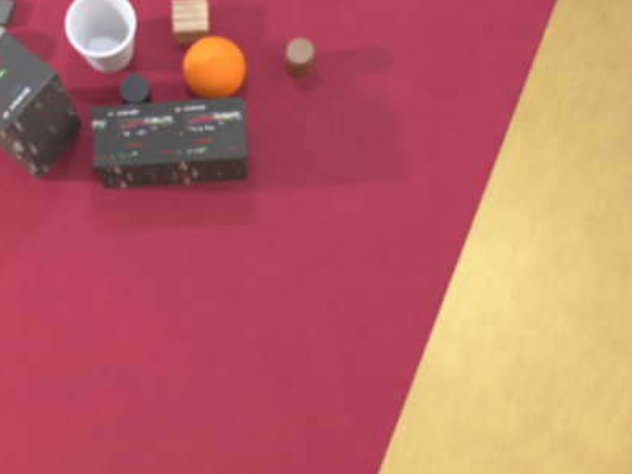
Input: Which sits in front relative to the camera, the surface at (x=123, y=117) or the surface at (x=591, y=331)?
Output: The surface at (x=123, y=117).
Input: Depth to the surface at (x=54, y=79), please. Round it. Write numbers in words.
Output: One hundred sixteen centimetres.
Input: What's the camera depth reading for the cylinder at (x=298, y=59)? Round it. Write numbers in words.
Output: One hundred thirty-one centimetres.
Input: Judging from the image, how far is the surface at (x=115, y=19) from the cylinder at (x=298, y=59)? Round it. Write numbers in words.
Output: Twenty centimetres.
